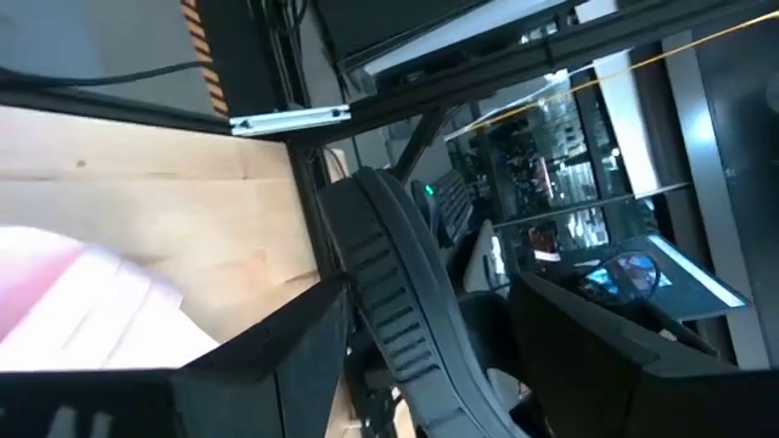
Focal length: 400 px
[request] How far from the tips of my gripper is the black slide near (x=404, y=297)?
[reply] I'd put it at 0.009 m.
